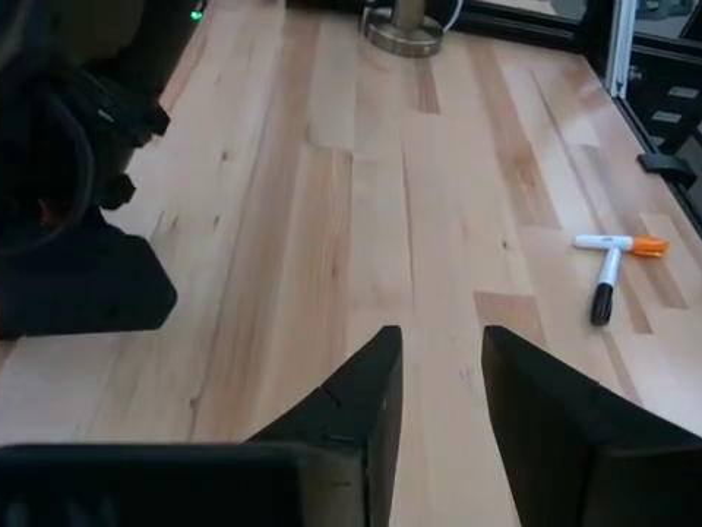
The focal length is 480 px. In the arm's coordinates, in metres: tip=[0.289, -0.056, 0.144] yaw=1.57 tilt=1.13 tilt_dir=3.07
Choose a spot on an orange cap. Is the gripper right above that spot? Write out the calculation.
Orange cap: pixel (650, 246)
Where the gripper would land: below the picture
Offset right in the picture ≈ 0.216 m
Offset up in the picture ≈ 0.223 m
Picture right, in the arm's axes = (cos(yaw), sin(yaw)) = (cos(1.57), sin(1.57)) = (0.001, 1.000)
Picture up, in the arm's axes = (-sin(yaw), cos(yaw)) = (-1.000, 0.001)
Move = offset right * picture right + offset up * picture up = 0.216 * (0.001, 1.000) + 0.223 * (-1.000, 0.001) = (-0.223, 0.216) m
New position = tip + move = (0.289, -0.056) + (-0.223, 0.216) = (0.066, 0.160) m
Distance to move = sqrt((-0.223)^2 + 0.216^2) = 0.310 m
Lined up (within 0.02 m)? 0.310 >= 0.02, so no
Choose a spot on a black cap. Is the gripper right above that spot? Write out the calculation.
Black cap: pixel (600, 314)
Where the gripper would land: below the picture
Offset right in the picture ≈ 0.150 m
Offset up in the picture ≈ 0.146 m
Picture right, in the arm's axes = (cos(yaw), sin(yaw)) = (cos(1.57), sin(1.57)) = (0.001, 1.000)
Picture up, in the arm's axes = (-sin(yaw), cos(yaw)) = (-1.000, 0.001)
Move = offset right * picture right + offset up * picture up = 0.150 * (0.001, 1.000) + 0.146 * (-1.000, 0.001) = (-0.146, 0.150) m
New position = tip + move = (0.289, -0.056) + (-0.146, 0.150) = (0.143, 0.094) m
Distance to move = sqrt((-0.146)^2 + 0.150^2) = 0.209 m
Lined up (within 0.02 m)? 0.209 >= 0.02, so no
